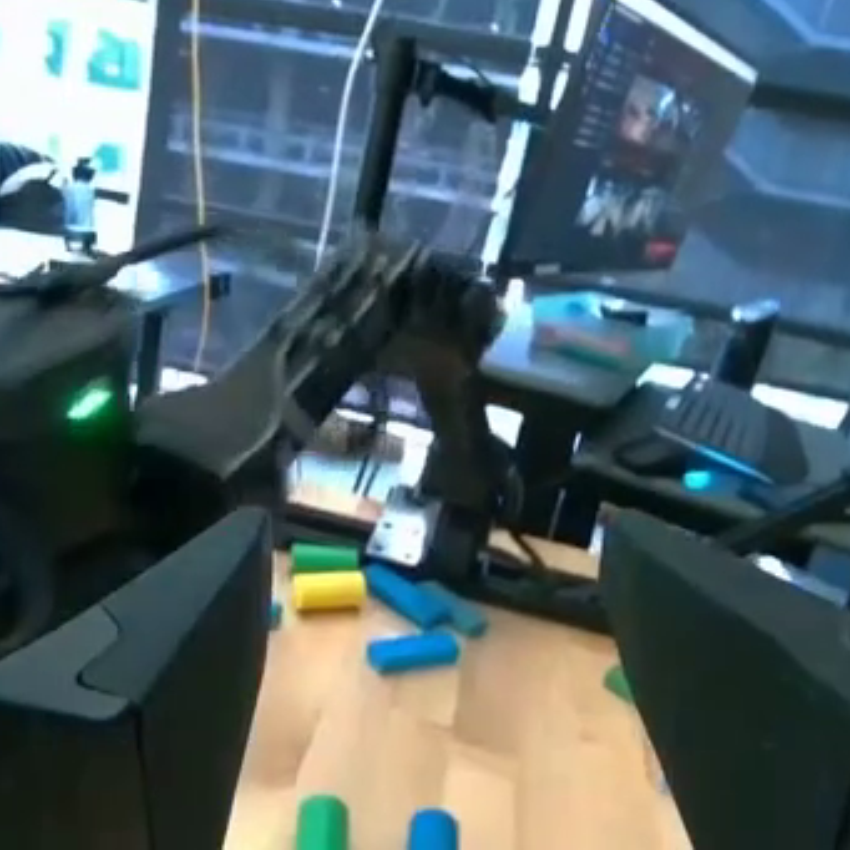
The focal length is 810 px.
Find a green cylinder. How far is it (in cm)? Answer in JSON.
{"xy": [322, 813], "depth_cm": 45.0}
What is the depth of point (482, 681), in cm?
64.5
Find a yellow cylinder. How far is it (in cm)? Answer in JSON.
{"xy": [322, 589], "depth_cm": 69.3}
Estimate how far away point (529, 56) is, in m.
3.202
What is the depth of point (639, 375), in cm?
118.6
